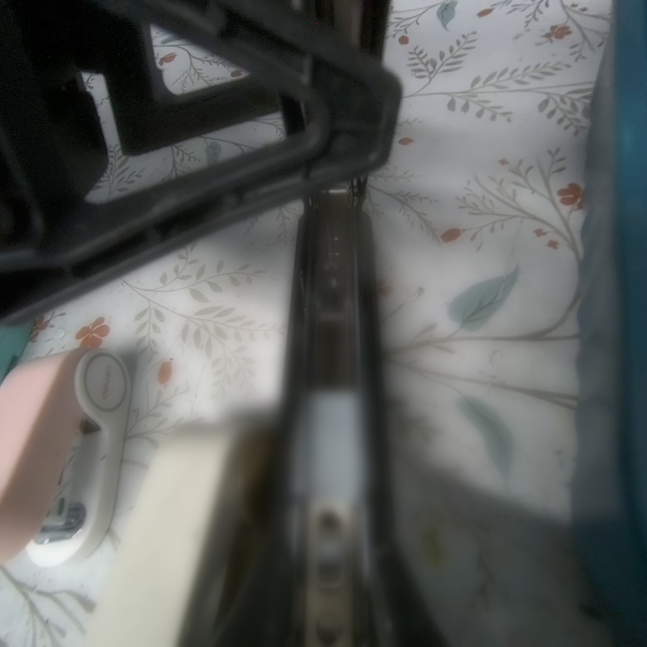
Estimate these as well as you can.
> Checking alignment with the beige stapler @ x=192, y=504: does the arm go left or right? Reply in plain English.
In the photo, the beige stapler @ x=192, y=504 is found to the left of the gripper.
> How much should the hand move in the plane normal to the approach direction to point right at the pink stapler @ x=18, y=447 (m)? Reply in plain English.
The in-plane displacement between the gripper axis and the pink stapler @ x=18, y=447 amounts to 0.089 m to the left and 0.008 m up.
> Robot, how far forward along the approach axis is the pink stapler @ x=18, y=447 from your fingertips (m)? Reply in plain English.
The gripper's remaining advance to be level with the pink stapler @ x=18, y=447 is 0.017 m.
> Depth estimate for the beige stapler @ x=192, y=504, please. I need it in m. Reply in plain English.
From the viewpoint of this photo, the beige stapler @ x=192, y=504 is 0.090 m away.
